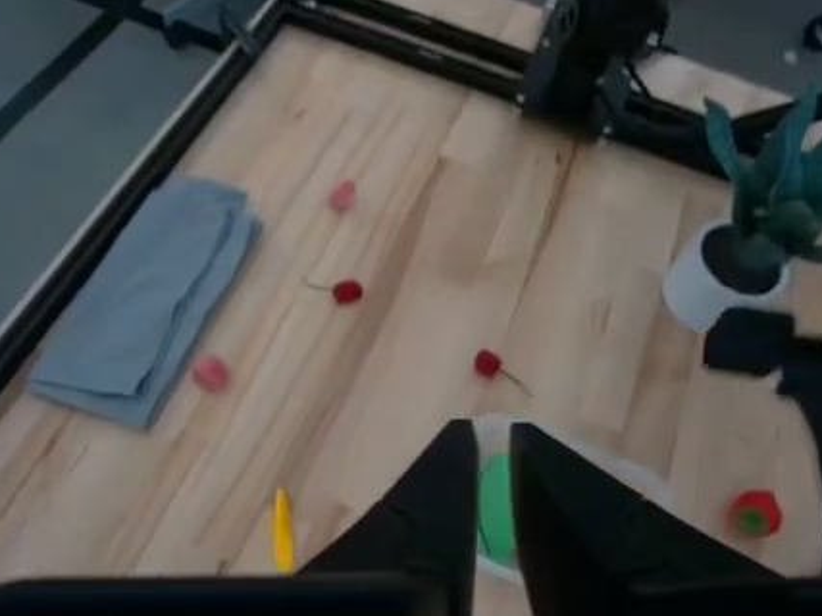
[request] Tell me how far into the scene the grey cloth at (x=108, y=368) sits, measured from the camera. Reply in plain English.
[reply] In this image, the depth of the grey cloth at (x=108, y=368) is roughly 53.6 cm.
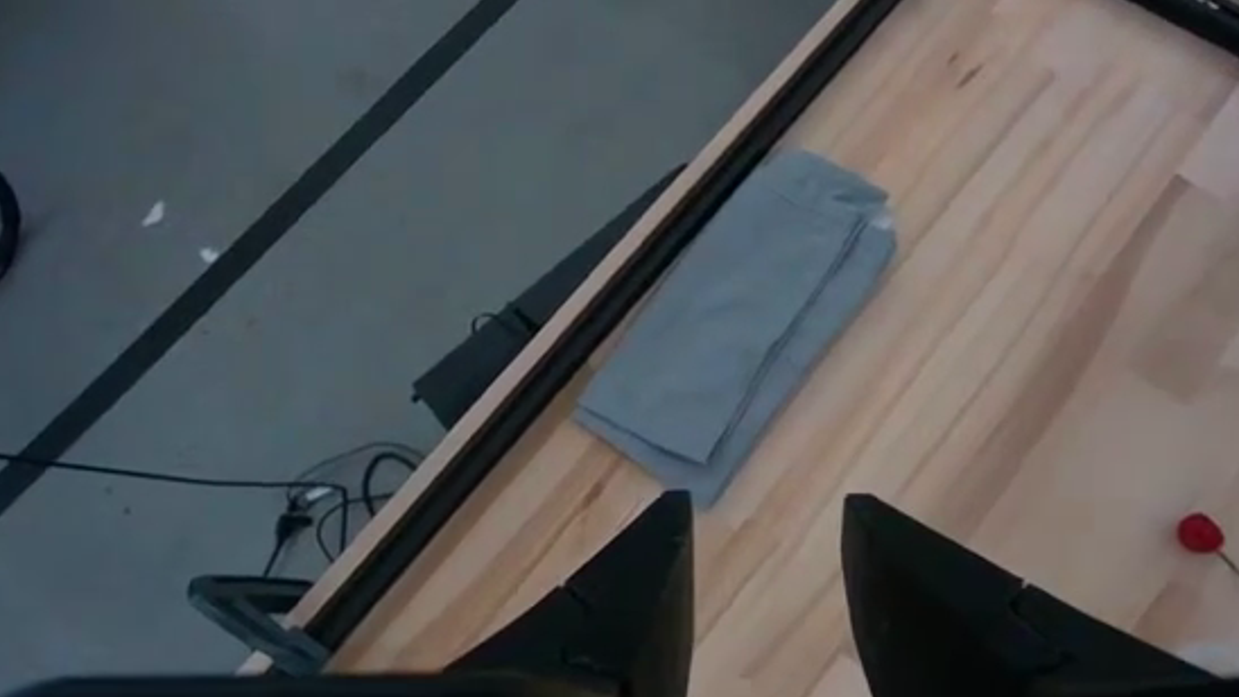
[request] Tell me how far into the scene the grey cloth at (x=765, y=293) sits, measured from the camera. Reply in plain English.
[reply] In this image, the depth of the grey cloth at (x=765, y=293) is roughly 50.6 cm.
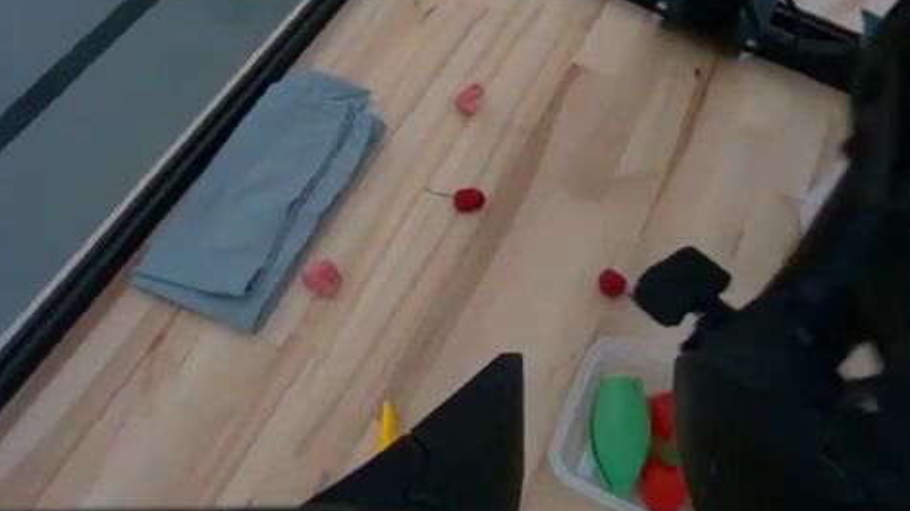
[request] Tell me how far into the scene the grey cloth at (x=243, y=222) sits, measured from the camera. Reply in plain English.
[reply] In this image, the depth of the grey cloth at (x=243, y=222) is roughly 53.8 cm.
